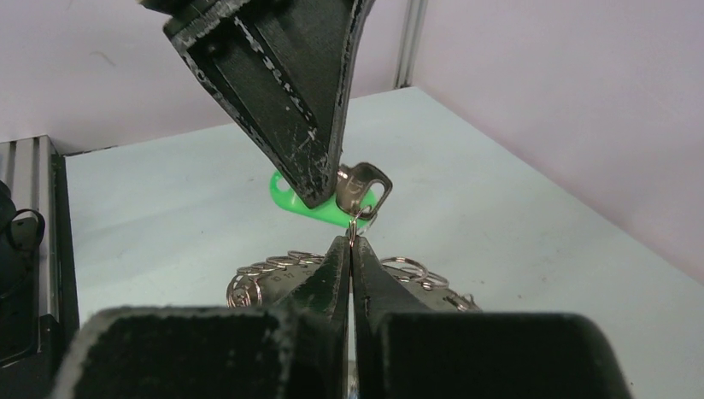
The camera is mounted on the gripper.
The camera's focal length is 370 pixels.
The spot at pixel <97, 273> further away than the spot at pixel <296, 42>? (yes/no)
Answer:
Yes
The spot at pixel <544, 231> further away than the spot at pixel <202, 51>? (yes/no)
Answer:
Yes
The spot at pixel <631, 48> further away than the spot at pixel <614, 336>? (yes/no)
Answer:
Yes
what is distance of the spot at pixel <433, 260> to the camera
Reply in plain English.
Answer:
I'd say 0.483 metres.
